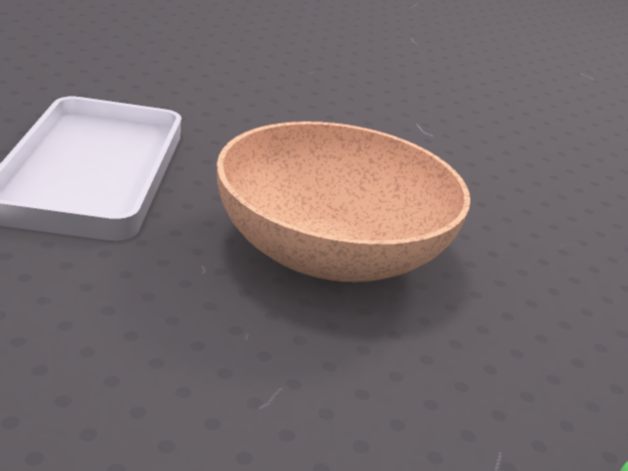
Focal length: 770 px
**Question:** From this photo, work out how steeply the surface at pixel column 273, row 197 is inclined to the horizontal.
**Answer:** 37 deg

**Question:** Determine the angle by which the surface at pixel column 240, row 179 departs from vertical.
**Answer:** 33 deg

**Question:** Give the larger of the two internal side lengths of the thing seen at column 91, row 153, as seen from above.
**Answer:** 10.7 centimetres

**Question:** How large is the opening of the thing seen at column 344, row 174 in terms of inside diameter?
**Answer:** 9.6 centimetres

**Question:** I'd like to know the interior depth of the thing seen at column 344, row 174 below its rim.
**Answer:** 3.4 centimetres

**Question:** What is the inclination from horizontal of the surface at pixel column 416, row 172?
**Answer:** 71 deg

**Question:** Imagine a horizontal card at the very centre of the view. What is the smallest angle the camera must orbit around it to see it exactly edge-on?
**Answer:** 31 deg

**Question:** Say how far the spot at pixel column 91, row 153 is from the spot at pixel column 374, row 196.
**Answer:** 13.5 centimetres

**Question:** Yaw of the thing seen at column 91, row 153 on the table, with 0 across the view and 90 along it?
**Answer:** 88 deg

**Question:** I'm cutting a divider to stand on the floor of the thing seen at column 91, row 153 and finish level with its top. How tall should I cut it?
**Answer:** 0.8 centimetres

